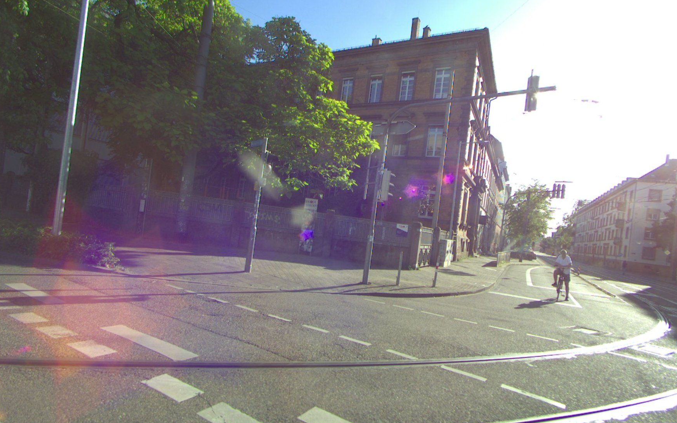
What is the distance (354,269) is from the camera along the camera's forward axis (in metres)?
13.5

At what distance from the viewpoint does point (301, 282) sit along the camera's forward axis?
32.3ft

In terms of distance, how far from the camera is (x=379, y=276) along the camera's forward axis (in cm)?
1298

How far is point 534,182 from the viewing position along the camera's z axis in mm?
58096

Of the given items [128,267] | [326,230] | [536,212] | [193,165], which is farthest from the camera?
[536,212]

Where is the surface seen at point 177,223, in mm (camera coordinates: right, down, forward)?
(-5733, 415, 13797)

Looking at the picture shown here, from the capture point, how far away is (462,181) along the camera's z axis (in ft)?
86.7

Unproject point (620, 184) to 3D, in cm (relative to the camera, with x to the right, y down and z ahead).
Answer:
(5738, -517, 7683)

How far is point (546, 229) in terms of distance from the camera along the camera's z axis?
58.7 m

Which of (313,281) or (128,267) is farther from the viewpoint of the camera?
(313,281)

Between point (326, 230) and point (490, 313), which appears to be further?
point (326, 230)

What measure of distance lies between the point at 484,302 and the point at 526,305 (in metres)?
1.35

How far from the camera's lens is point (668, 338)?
326 inches

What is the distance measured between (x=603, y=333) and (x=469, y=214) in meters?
24.7

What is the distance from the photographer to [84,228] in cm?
1558

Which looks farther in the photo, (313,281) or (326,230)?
(326,230)

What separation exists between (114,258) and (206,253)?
4107 millimetres

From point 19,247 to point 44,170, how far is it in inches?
412

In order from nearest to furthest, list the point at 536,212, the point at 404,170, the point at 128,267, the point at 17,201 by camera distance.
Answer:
the point at 128,267 → the point at 17,201 → the point at 404,170 → the point at 536,212

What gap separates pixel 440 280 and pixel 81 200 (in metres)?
15.2

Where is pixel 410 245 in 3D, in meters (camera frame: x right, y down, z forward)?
(3.07, 1.41, 16.14)

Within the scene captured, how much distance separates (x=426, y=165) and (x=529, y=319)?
20.0 m

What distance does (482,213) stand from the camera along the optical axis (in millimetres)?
40359
